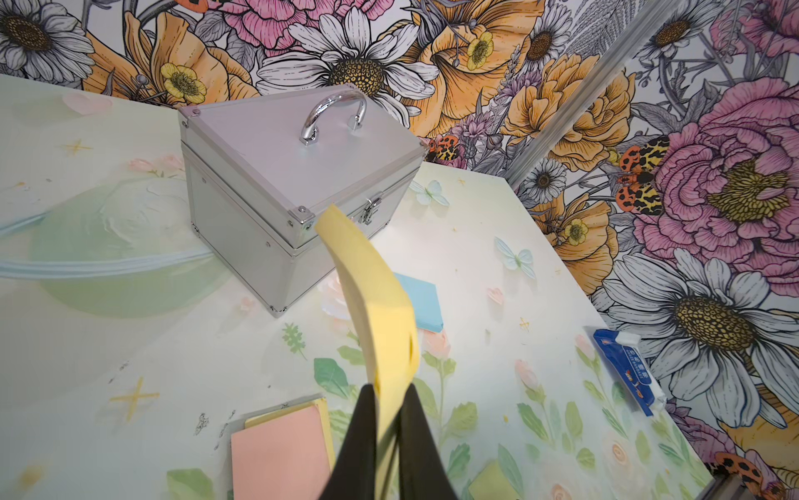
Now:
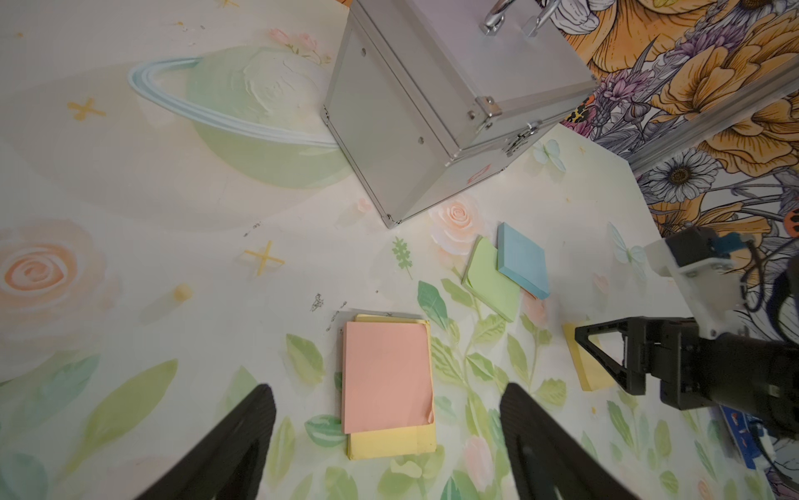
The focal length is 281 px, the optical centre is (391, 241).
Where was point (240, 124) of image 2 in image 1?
[99, 266]
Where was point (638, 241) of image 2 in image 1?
[523, 245]
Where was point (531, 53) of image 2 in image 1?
[356, 144]
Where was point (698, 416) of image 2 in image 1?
[601, 384]
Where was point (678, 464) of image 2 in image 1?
[590, 437]
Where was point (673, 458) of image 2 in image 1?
[585, 432]
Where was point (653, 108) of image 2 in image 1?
[505, 135]
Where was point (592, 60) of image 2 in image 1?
[442, 113]
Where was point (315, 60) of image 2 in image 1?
[182, 177]
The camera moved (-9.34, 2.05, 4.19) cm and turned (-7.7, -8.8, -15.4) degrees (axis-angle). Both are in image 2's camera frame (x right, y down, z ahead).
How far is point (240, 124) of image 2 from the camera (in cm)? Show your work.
Match in image 1: (99, 266)
Lens distortion: small
Without the rotation = (99, 266) rotated by (7.7, 8.8, 15.4) degrees = (181, 164)
Parallax in x = 181 - 240 = -59 px
Pixels from centre = 181 - 391 = -210 px
Depth = (focal length * move right - pixels from centre * move ahead) / parallax = (281 * (-9.34) - (-210) * 4.19) / (-59) = (-2624.54 - (-879.9)) / (-59) = -1744.64 / (-59) = 29.6 cm
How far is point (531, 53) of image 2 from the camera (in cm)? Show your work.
Match in image 1: (356, 144)
Lens distortion: small, but non-square pixels can throw off triangulation
Depth by eye ≈ 27.5 cm
